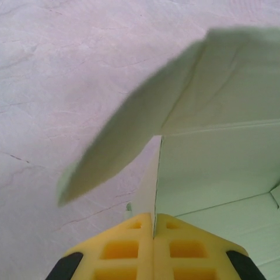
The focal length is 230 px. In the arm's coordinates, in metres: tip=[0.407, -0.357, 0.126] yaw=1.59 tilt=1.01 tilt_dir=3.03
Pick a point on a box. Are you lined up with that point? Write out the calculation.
Box: pixel (249, 116)
Spot straight below the gripper: (126, 252)
Offset right in the image ≈ 0.045 m
Offset up in the image ≈ 0.051 m
Image right, in the arm's axes = (cos(yaw), sin(yaw)) = (cos(1.59), sin(1.59)) = (-0.019, 1.000)
Image up, in the arm's axes = (-sin(yaw), cos(yaw)) = (-1.000, -0.019)
Move = offset right × image right + offset up × image up = 0.045 × (-0.019, 1.000) + 0.051 × (-1.000, -0.019) = (-0.052, 0.044) m
New position = tip + move = (0.407, -0.357) + (-0.052, 0.044) = (0.355, -0.313) m
Length of the move = √((-0.052)² + 0.044²) = 0.068 m
Lined up (within 0.02 m)? 0.068 ≥ 0.02, so no
